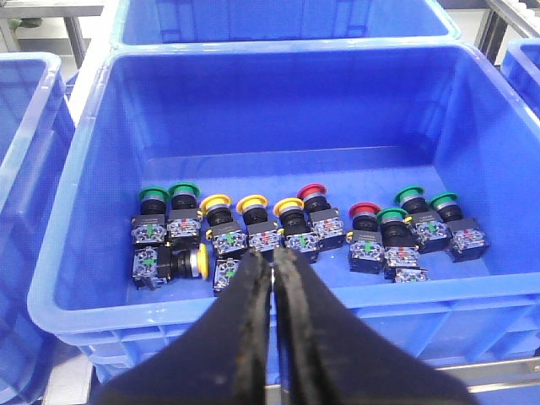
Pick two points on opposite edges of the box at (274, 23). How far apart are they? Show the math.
True size ≈ 42.8 cm
Opposite edges: (115, 23), (454, 23)
Size in the image = 454 - 115 = 339 px
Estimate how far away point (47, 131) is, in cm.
39.8
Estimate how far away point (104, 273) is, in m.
0.371
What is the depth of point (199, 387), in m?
0.055
